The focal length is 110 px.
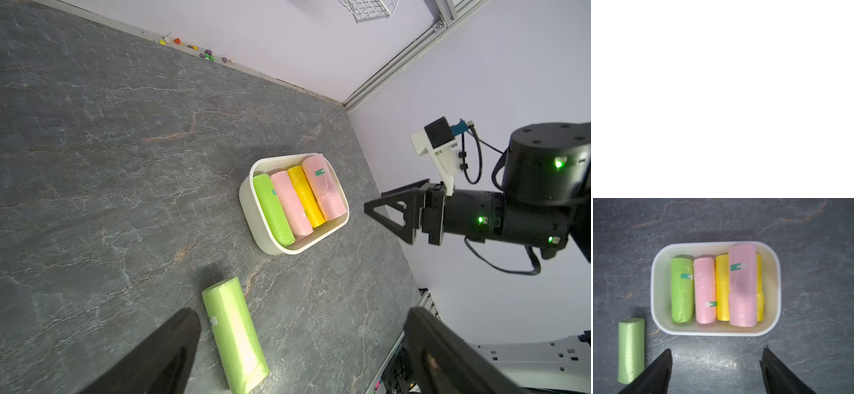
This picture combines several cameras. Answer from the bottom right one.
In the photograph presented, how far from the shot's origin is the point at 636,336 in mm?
231

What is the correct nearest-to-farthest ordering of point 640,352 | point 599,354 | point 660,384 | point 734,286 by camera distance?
1. point 660,384
2. point 734,286
3. point 640,352
4. point 599,354

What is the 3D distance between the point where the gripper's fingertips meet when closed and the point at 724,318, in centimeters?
12.7

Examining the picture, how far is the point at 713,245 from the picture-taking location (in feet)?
0.676

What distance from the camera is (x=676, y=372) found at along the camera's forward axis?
0.269 metres

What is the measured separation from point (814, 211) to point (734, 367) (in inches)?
15.91

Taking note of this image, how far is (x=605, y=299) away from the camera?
0.265m

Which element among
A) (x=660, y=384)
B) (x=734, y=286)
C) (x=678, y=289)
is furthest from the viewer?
(x=678, y=289)

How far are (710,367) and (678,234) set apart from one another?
323 mm

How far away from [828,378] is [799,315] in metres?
0.151

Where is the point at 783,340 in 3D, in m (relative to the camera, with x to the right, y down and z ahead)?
(0.142, 0.099, 0.277)

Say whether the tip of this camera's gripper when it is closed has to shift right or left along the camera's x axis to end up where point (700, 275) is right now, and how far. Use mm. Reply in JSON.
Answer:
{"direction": "left", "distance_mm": 41}

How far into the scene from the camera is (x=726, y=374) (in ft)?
0.895

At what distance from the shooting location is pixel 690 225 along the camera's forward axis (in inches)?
10.73

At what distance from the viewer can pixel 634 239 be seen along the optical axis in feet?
0.879

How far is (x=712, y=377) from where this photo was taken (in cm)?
27.2

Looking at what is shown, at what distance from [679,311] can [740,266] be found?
14.6cm

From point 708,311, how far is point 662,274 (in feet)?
0.426

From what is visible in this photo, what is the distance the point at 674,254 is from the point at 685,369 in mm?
258

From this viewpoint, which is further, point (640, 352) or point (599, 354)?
point (599, 354)

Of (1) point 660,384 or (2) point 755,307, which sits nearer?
(1) point 660,384

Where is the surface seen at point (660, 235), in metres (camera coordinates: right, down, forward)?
(-0.164, -0.147, 0.270)

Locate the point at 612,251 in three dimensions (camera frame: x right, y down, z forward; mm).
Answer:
(-296, -109, 266)

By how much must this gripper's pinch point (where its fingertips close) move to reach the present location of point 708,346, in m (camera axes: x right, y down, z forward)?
(-0.030, 0.068, 0.176)

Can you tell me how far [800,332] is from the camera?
27.8cm

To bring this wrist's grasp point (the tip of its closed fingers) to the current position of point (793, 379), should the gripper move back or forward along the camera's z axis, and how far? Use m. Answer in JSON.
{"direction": "back", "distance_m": 0.033}

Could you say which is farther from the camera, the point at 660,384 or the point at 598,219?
the point at 598,219
